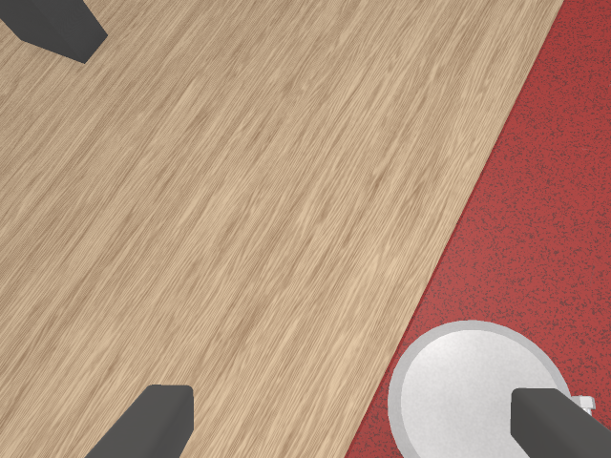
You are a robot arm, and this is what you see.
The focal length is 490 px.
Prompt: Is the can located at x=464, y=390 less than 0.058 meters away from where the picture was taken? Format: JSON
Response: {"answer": false}

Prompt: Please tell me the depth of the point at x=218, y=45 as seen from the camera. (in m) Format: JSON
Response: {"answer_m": 1.72}

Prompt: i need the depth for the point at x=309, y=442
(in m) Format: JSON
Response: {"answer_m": 1.14}

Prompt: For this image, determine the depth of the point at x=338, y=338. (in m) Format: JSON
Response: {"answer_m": 1.22}

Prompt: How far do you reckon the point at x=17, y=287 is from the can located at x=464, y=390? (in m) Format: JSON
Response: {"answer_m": 1.60}

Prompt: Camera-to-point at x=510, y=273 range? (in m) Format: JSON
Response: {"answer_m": 0.29}

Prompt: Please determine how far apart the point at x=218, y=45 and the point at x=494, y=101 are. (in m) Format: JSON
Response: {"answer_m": 0.94}

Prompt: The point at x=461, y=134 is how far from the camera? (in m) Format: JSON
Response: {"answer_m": 1.39}

